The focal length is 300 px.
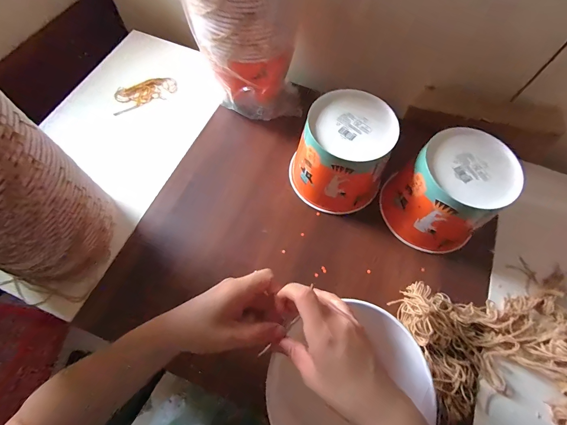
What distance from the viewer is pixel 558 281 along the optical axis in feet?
1.55

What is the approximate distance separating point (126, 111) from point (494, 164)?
65.5cm

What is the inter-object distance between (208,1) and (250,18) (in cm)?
5.9

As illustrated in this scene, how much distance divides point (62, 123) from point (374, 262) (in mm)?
628

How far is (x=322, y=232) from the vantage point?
1.667 feet

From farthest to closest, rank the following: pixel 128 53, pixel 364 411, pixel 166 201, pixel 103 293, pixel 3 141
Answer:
pixel 128 53
pixel 166 201
pixel 103 293
pixel 3 141
pixel 364 411

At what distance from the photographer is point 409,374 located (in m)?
0.30

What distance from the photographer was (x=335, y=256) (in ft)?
1.63

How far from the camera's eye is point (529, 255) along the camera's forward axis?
0.53 metres

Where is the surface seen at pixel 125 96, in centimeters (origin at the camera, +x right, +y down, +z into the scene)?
(-32.6, -23.9, 61.6)

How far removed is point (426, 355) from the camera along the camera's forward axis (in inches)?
15.85

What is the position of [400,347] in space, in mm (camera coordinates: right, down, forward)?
(122, 142, 312)

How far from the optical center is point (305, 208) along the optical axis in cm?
51.3

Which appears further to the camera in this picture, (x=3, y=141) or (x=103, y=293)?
(x=103, y=293)

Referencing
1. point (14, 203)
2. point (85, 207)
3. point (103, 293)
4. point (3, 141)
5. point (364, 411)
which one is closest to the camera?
point (364, 411)

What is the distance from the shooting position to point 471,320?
1.439 feet

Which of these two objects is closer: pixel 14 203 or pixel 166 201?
pixel 14 203

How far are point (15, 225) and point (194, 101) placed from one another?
1.408 ft

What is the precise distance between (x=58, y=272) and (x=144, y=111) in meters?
0.36

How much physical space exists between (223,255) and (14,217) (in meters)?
0.25

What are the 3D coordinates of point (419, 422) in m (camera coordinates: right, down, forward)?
(0.107, 0.164, 0.232)

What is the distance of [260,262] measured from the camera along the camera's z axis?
1.549ft
